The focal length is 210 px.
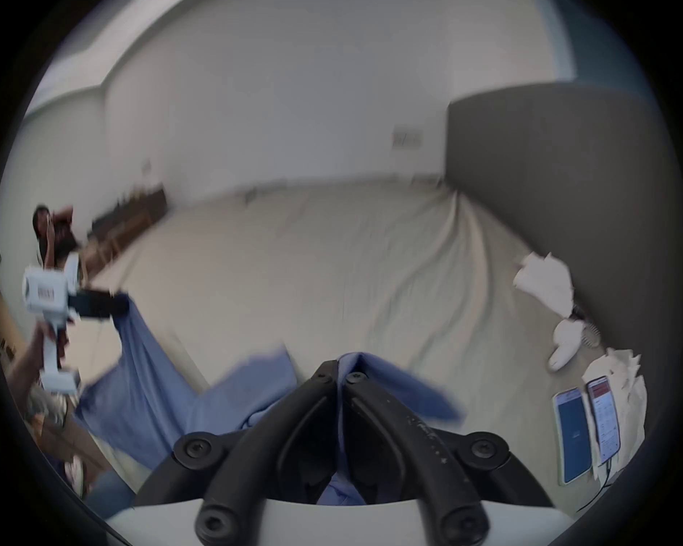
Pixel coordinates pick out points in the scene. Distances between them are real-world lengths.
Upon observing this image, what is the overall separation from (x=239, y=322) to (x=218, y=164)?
1.412 metres

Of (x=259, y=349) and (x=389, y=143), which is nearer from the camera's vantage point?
(x=259, y=349)

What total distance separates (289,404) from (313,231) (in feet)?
1.788

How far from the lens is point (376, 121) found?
0.965 metres

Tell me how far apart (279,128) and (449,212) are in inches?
43.26

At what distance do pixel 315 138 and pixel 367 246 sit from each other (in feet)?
3.192

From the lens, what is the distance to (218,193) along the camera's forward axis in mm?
1316

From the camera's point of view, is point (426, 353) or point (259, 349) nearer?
point (426, 353)

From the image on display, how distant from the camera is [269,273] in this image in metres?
0.430

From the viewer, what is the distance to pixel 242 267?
46.0 cm

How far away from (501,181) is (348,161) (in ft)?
2.878

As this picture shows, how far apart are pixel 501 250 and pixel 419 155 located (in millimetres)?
910

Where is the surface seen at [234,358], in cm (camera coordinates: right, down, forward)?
(-16.0, 12.8, 26.5)

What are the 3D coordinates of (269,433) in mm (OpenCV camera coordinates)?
(-23, 51, 50)

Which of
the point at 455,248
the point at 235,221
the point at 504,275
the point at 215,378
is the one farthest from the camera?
the point at 235,221

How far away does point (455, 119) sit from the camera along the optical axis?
761 mm

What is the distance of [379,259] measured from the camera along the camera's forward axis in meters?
0.435

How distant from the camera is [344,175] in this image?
118.7 centimetres

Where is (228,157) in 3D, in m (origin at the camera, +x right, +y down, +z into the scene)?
(-0.792, -0.803, 1.152)

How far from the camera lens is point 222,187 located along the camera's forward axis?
1.284m

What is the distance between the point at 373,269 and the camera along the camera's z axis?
0.410 m

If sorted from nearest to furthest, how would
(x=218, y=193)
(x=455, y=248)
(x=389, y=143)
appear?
(x=455, y=248), (x=389, y=143), (x=218, y=193)

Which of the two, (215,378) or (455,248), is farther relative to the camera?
(455,248)
